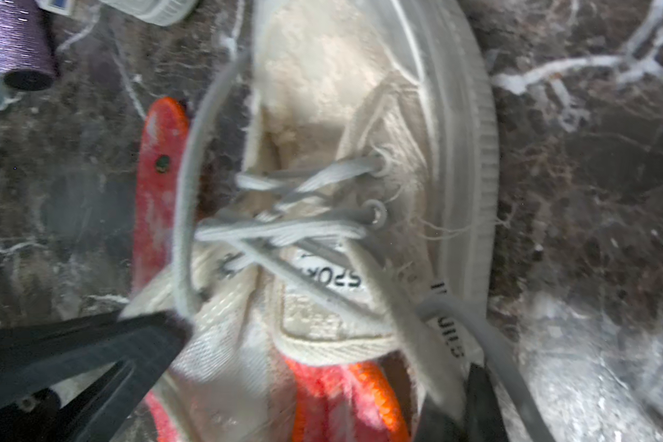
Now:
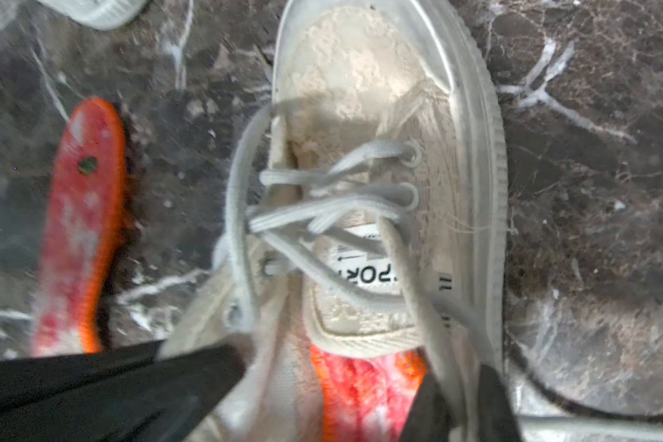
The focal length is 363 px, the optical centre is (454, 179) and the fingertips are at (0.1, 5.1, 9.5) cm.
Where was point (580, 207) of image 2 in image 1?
out of view
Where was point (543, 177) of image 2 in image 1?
[652, 174]
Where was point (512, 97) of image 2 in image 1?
[607, 71]
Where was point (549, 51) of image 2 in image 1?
[661, 6]
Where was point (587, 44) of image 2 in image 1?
out of view
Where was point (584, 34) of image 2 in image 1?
out of view
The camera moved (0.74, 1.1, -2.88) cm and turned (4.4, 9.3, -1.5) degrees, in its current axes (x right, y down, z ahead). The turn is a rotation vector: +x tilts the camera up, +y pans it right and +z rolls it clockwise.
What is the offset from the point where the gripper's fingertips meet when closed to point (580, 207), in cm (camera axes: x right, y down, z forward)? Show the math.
In image 1: out of view, so can't triangulate
Estimated depth ≈ 16.0 cm
Right of the camera = (x − centre x) × depth ÷ focal length = (580 − 454) × 16.0 ÷ 363 = 5.6 cm
Down from the camera = (y − centre y) × depth ÷ focal length = (207 − 179) × 16.0 ÷ 363 = 1.2 cm
From the fingertips = (right, down, depth) − fingertips = (5.6, 1.2, 16.0) − (0.1, 5.1, 9.5) = (5.5, -3.9, 6.5) cm
Between the fingers? no
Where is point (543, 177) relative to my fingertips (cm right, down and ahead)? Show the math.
In image 1: (652, 174)
Lens distortion: small
Corrected for the turn = (652, 174) rotated by (-4.4, -9.3, 1.5) degrees = (581, 205)
Shift in x = 581 − 543 = 38 px
Pixels from centre = 581 − 454 = 127 px
Depth = (focal length × move right − pixels from centre × move ahead) ÷ shift = (363 × 0.74 − 127 × (-2.88)) ÷ 38 = (268.62 − (-365.76)) ÷ 38 = 634.38 ÷ 38 = 16.7 cm
Right of the camera = (x − centre x) × depth ÷ focal length = (543 − 454) × 16.7 ÷ 363 = 4.1 cm
Down from the camera = (y − centre y) × depth ÷ focal length = (177 − 179) × 16.7 ÷ 363 = -0.1 cm
From the fingertips = (right, down, depth) − fingertips = (4.1, -0.1, 16.7) − (0.1, 5.1, 9.5) = (4.0, -5.2, 7.2) cm
Between the fingers? no
